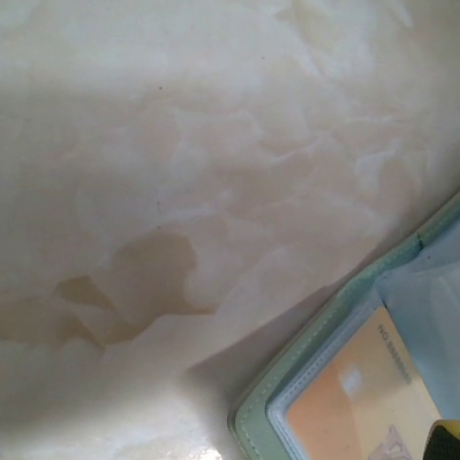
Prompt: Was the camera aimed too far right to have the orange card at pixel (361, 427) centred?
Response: No.

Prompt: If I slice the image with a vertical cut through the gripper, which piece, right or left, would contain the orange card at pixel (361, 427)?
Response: Right.

